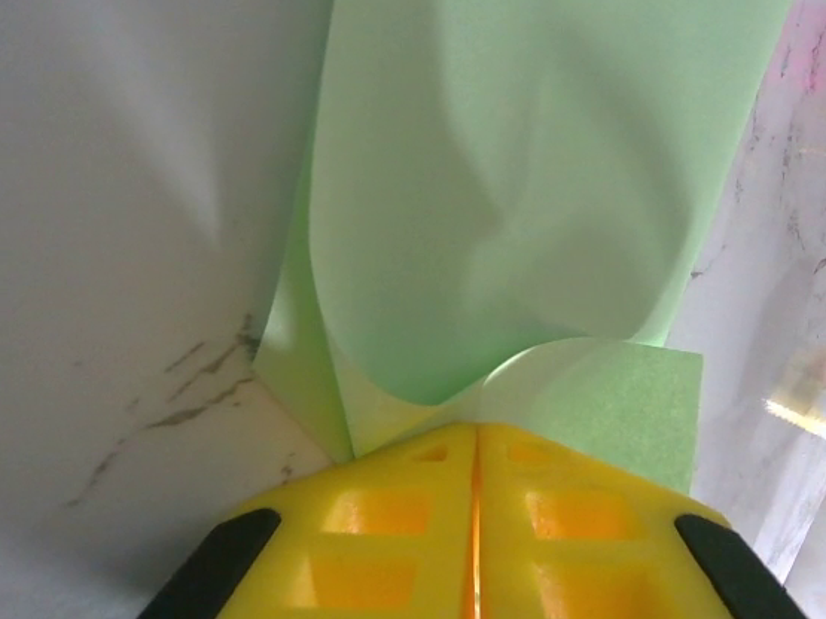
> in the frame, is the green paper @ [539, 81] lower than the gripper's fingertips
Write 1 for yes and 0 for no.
0
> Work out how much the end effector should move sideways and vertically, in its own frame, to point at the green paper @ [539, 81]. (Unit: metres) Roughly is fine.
0.01 m right; 0.06 m up
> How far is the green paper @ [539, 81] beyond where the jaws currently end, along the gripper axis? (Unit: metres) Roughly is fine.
0.01 m
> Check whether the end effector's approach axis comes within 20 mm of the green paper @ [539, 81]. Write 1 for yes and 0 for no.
0
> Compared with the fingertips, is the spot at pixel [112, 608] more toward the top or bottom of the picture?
bottom
